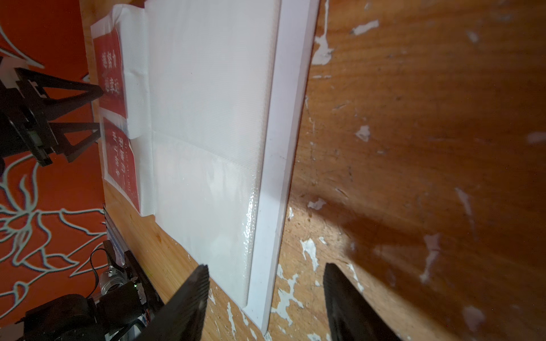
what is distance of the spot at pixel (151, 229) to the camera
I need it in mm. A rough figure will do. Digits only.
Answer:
309
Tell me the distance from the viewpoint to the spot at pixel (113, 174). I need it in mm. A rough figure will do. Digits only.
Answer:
328
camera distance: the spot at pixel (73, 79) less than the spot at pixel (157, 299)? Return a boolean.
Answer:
False
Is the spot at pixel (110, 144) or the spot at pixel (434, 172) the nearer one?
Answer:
spot at pixel (434, 172)
